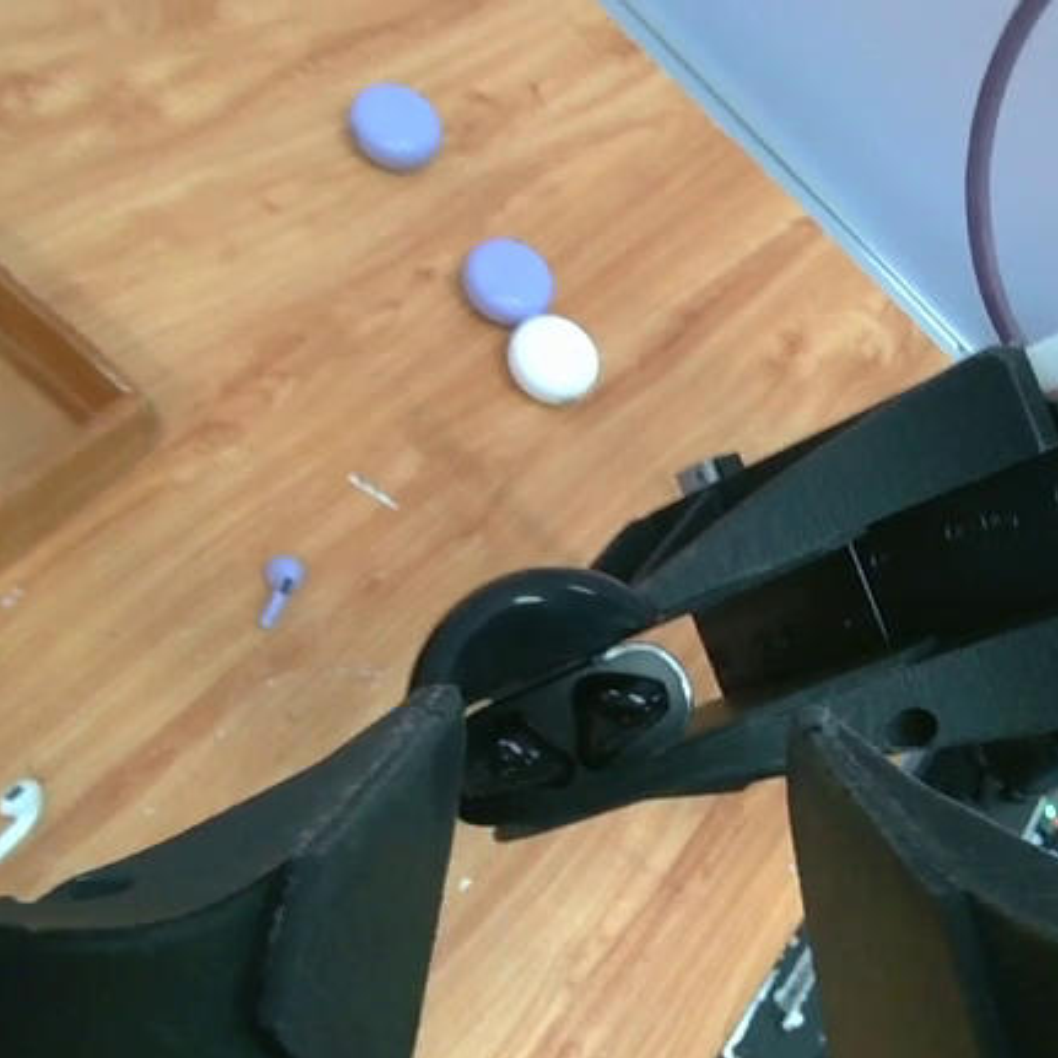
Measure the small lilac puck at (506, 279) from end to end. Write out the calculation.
Physical span ≈ 4.6 cm
Endpoints: (490, 242), (524, 317)
Span in pixels = √((524 − 490)² + (317 − 242)²) = 82 px
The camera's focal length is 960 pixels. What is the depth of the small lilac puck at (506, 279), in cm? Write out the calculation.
Distance from the camera = focal length × physical span ÷ span in pixels = 960 × 4.6 ÷ 82 = 53.9 cm
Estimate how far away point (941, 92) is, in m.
0.645
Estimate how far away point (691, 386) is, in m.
0.558
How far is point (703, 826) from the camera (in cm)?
46.5
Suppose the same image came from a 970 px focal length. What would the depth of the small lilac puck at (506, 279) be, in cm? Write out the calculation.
Distance from the camera = focal length × physical span ÷ span in pixels = 970 × 4.6 ÷ 82 = 54.4 cm
